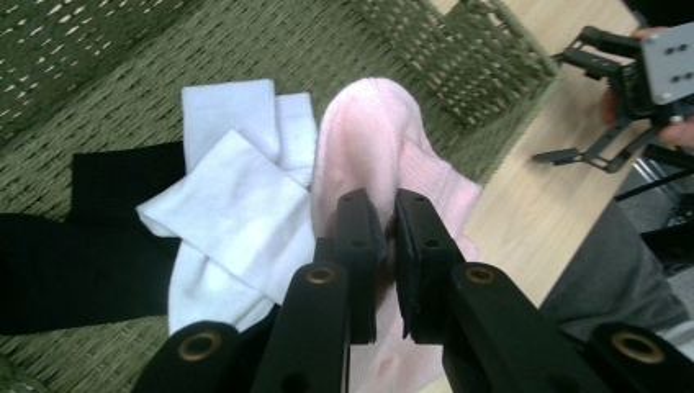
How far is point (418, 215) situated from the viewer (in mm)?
95

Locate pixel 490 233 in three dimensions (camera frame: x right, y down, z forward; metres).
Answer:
(0.138, 0.035, 0.343)

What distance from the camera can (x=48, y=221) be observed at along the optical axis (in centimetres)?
22.3

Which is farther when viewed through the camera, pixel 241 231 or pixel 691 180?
pixel 691 180

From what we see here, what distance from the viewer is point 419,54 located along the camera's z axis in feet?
1.021

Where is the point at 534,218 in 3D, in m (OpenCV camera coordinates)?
(0.189, 0.022, 0.358)

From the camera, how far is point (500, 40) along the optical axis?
24.5cm

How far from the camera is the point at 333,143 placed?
0.133 m

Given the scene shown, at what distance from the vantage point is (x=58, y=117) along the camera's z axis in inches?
9.99

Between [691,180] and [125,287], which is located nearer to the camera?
[125,287]

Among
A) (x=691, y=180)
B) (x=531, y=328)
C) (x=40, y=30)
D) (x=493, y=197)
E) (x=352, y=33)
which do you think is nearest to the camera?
(x=531, y=328)

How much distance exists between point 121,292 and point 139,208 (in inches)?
2.36

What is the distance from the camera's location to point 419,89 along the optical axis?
335 mm

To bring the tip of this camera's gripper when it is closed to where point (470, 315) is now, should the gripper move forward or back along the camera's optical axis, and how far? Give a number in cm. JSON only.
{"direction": "back", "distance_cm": 5.2}

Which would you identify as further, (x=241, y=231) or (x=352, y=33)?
(x=352, y=33)

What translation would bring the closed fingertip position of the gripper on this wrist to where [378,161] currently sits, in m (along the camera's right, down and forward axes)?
(0.001, -0.020, 0.011)

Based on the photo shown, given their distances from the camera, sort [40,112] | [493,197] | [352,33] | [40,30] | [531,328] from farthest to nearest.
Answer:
[493,197], [352,33], [40,112], [40,30], [531,328]

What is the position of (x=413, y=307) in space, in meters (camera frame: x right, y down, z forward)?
(0.015, 0.025, 0.081)

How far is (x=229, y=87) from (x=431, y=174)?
0.619 ft

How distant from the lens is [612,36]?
12.59 inches

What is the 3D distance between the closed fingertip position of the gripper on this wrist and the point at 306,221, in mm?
169

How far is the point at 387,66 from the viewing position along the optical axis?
1.072 ft

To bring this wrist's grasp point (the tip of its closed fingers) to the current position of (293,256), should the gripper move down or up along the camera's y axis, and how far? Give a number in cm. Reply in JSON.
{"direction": "down", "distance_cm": 3.8}

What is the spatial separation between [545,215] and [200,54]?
357mm

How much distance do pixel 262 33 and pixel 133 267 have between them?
20.9 cm

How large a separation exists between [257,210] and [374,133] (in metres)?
0.156

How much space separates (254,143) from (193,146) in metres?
0.044
